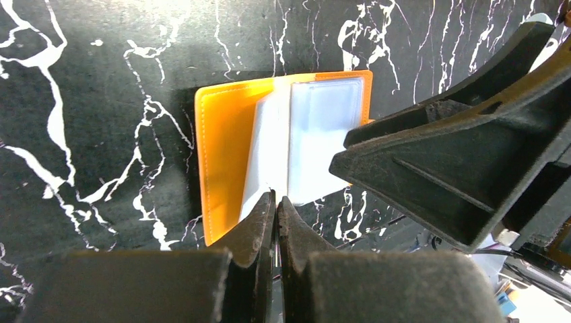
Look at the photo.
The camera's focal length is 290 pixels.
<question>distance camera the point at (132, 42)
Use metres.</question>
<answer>Maybe 0.149 metres.</answer>
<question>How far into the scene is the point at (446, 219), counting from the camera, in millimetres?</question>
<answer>Approximately 146 millimetres.</answer>
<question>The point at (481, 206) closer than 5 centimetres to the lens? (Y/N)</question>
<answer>N</answer>
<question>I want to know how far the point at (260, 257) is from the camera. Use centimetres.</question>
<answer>Depth: 7.2 centimetres.</answer>
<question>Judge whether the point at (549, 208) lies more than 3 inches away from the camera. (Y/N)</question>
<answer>Y</answer>
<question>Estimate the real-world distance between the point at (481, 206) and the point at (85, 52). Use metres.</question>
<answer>Looks like 0.200 metres.</answer>
